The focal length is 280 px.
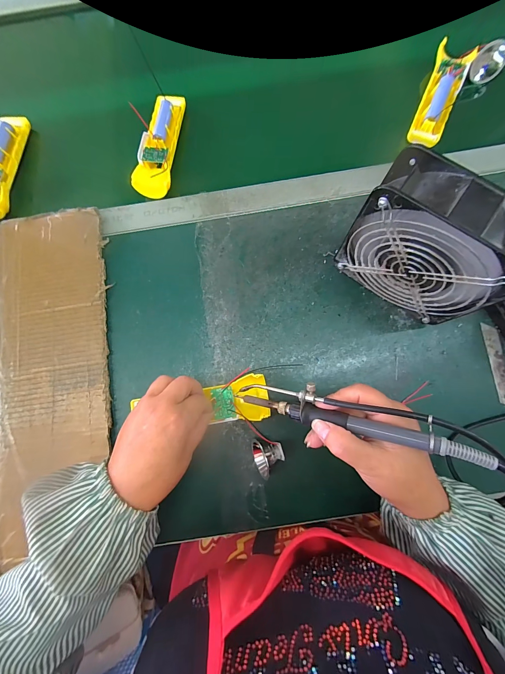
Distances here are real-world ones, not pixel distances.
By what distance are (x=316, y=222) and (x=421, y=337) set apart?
202mm

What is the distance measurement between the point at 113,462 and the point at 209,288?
0.23 m

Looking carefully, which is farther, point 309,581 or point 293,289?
point 293,289

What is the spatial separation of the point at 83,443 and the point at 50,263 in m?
0.24

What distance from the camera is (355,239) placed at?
292 millimetres

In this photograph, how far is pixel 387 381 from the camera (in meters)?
0.34

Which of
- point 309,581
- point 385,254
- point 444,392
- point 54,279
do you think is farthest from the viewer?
point 54,279

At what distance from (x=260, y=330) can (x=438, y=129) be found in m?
0.38

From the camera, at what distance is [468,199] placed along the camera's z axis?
215 mm

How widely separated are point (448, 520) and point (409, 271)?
22.0cm

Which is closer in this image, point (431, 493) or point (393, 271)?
point (431, 493)

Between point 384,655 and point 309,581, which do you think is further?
point 309,581

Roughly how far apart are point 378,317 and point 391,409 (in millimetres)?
167

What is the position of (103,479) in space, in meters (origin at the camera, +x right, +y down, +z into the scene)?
(-0.121, 0.116, 0.224)

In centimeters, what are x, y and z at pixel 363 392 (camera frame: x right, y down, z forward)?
(9.3, 4.6, 22.9)

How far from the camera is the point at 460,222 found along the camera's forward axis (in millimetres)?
212

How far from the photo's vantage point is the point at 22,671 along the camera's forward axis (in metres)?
0.20

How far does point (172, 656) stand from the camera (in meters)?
0.19

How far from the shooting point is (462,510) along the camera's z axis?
22.2 centimetres

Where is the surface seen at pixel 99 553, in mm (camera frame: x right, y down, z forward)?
(-114, 160, 204)

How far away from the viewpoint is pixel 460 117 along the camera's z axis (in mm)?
1042

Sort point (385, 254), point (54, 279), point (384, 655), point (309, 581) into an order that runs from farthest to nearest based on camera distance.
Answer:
1. point (54, 279)
2. point (385, 254)
3. point (309, 581)
4. point (384, 655)

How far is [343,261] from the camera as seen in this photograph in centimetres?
34.2
